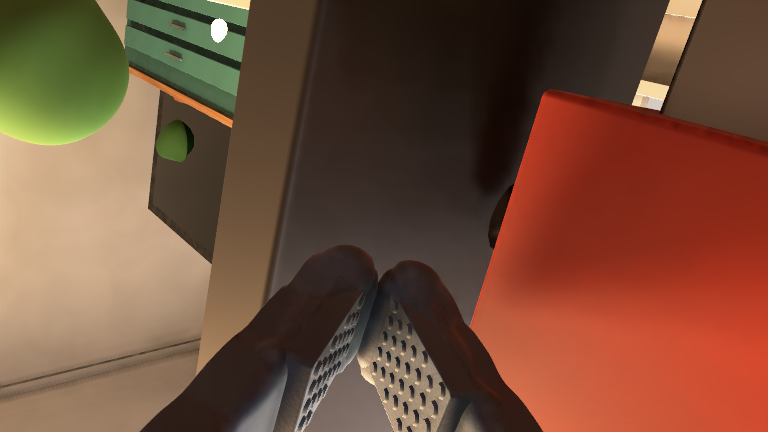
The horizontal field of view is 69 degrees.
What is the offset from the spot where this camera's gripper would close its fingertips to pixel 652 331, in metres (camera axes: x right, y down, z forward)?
(0.057, 0.002, -0.023)

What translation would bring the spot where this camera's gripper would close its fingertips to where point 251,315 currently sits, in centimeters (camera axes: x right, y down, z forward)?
(-3.3, 0.7, 2.3)

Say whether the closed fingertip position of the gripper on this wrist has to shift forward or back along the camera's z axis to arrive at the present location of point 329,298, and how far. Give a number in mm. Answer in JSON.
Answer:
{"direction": "back", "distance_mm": 23}

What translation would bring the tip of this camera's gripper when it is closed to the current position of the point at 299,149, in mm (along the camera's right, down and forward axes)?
(-17, -37, 7)

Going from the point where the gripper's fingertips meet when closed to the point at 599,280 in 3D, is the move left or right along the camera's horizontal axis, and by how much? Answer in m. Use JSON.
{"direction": "right", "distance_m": 0.049}

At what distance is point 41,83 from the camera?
35.9 centimetres

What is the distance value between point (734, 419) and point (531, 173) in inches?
2.41

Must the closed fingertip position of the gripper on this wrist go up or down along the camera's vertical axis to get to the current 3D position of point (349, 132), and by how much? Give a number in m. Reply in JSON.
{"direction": "up", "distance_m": 0.043}

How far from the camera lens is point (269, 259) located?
0.15m

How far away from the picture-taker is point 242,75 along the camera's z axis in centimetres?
15.3

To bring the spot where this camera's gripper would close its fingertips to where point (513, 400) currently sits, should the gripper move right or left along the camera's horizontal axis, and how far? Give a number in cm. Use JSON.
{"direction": "right", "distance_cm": 2.7}

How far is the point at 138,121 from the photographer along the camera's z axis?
2773mm

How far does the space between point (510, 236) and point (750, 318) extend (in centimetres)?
5.0

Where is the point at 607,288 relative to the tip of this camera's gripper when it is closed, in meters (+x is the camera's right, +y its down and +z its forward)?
(0.051, -0.006, -0.018)

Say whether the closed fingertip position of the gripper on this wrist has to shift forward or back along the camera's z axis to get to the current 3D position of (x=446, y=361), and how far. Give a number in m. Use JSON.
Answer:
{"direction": "back", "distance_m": 0.032}

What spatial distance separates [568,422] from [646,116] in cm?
6.8

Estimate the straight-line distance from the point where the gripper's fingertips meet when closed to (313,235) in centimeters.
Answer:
3.1

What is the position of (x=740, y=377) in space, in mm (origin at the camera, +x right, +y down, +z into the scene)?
(64, 29, 101)

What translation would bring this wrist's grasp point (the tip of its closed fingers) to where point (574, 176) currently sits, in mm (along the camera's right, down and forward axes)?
(45, -29, -14)

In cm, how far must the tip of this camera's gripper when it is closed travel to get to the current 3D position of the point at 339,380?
6.8
